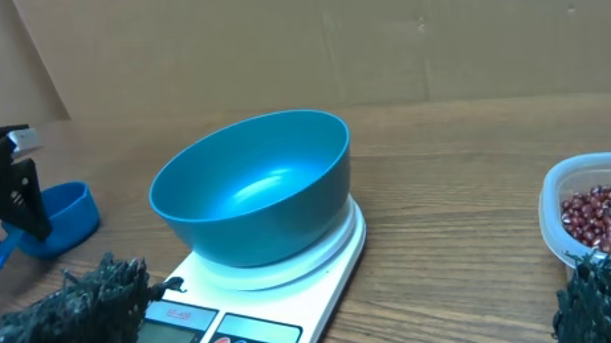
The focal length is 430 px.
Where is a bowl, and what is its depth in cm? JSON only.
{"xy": [248, 194], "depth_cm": 42.2}
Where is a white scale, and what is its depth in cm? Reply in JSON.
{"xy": [248, 315], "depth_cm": 30.9}
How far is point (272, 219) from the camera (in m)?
0.291
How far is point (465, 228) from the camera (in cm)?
37.7
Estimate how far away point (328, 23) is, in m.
0.645
